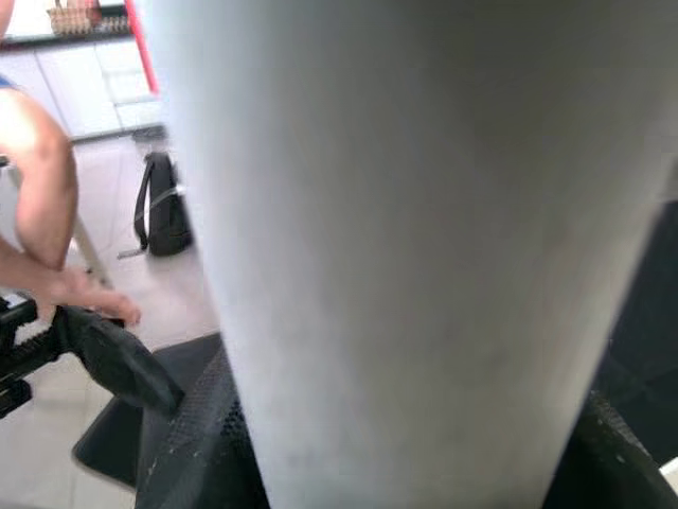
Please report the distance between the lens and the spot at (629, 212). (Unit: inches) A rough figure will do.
2 inches
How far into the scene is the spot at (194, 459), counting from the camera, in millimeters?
61 millimeters
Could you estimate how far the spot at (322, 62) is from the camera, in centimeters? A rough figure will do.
4 centimeters
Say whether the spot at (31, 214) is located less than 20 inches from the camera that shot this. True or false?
false
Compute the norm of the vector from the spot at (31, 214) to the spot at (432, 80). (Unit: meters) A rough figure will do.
1.01 meters
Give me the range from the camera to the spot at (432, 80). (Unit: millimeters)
42 millimeters
